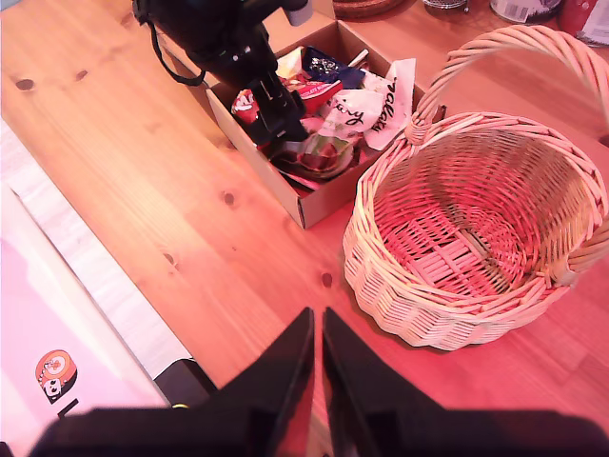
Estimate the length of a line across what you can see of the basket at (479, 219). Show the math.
Physical size ≈ 17.3 cm
Opposite edges: (405, 131), (591, 263)
Apparent size = √((591 − 405)² + (263 − 131)²) = 228 px
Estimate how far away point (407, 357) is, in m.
0.411
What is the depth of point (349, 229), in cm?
37.8
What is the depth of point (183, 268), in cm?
47.4
